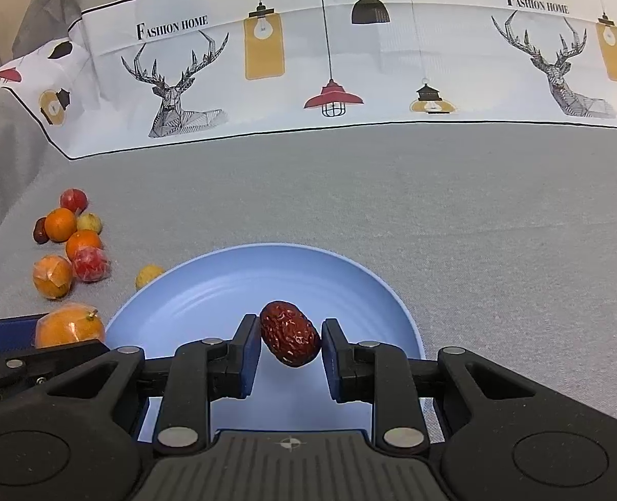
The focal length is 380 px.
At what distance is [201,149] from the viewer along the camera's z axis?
468 mm

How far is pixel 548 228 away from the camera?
0.950 ft

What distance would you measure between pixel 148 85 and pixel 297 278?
489 mm

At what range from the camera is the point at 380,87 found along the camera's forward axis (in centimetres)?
50.5

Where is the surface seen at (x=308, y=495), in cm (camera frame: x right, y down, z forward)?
(0.0, 3.3, 4.4)

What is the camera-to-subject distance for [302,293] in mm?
260

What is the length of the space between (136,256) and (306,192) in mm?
171

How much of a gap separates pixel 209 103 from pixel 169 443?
1.830ft

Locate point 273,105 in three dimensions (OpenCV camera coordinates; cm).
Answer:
(-4.8, -20.5, 51.7)

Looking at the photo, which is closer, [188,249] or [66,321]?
[66,321]

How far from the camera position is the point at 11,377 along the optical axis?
0.10m

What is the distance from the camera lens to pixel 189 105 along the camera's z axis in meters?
0.54

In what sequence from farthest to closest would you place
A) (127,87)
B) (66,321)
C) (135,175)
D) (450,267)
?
1. (127,87)
2. (135,175)
3. (450,267)
4. (66,321)

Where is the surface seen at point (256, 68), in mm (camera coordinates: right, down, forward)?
(-76, -272, 529)

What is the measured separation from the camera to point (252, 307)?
25.9cm

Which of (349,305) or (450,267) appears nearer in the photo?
(349,305)

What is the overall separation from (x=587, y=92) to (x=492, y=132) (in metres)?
0.25

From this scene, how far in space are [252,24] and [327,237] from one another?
1.336ft

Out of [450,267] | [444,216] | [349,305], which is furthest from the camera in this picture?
[444,216]

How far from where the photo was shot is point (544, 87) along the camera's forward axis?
0.47m

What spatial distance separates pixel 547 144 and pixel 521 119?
0.07 meters

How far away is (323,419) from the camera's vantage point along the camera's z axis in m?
0.20

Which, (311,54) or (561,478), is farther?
(311,54)
